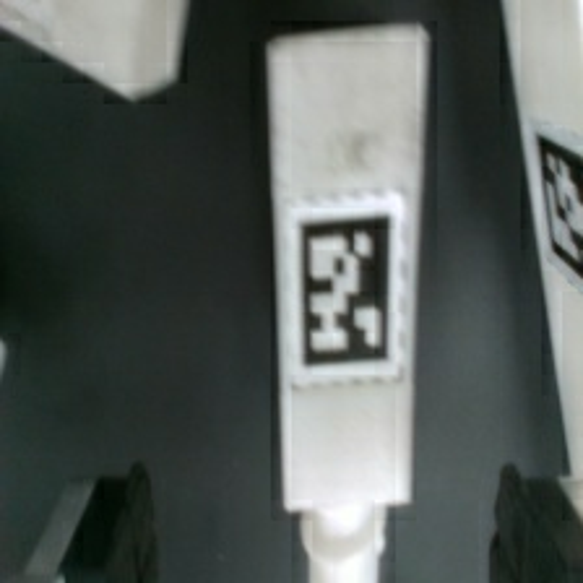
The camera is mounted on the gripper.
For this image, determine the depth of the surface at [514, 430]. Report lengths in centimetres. ~13.3 centimetres
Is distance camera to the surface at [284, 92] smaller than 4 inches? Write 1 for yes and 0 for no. 1
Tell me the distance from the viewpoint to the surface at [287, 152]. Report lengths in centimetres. ~8.7 centimetres
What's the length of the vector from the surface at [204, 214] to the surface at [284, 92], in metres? ~0.046 metres
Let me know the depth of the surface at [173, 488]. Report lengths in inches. ~5.5 inches
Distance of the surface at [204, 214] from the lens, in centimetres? ~12.1 centimetres
